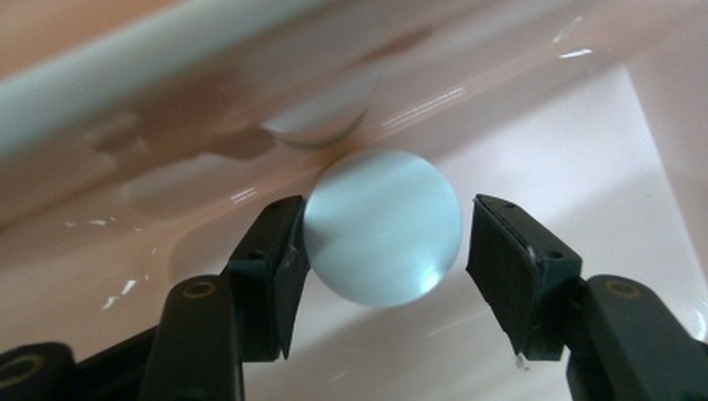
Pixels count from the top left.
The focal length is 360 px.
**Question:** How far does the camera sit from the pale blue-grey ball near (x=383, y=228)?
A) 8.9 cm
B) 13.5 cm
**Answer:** A)

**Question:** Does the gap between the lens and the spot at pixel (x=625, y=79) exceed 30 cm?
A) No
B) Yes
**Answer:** A)

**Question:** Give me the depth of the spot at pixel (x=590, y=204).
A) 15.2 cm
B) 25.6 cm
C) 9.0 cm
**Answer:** A)

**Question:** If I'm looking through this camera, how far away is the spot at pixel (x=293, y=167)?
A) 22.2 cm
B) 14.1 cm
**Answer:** B)

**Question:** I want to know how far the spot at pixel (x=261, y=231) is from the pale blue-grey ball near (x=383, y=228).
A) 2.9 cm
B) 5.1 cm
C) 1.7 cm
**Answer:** A)

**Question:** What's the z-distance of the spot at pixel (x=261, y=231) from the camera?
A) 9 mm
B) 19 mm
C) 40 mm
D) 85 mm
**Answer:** D)

